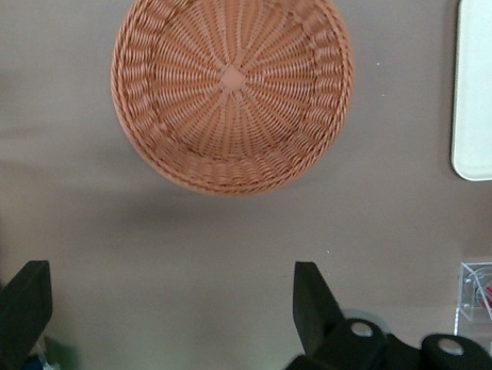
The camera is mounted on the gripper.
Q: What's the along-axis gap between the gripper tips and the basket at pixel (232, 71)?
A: 38.8 centimeters.
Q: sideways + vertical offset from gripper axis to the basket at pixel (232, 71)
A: Right: 4.8 centimeters, up: 7.1 centimeters.
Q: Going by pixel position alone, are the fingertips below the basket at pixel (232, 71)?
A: Yes.
